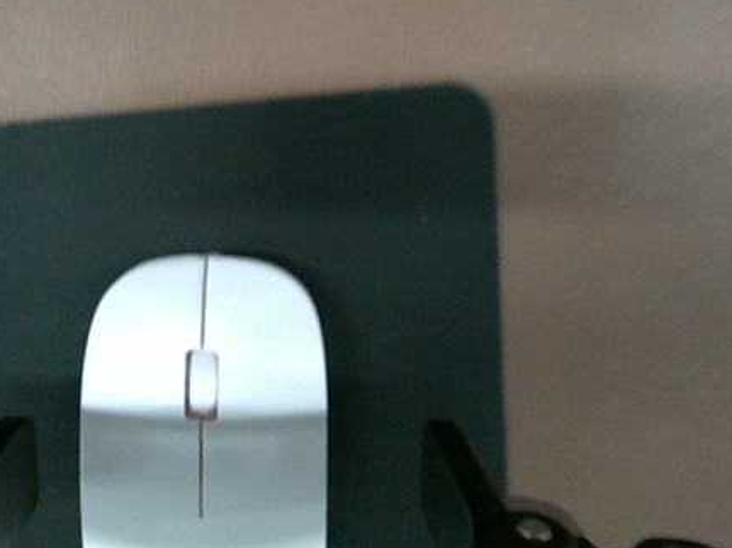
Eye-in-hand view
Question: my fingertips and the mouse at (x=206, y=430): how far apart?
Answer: Approximately 18 millimetres.

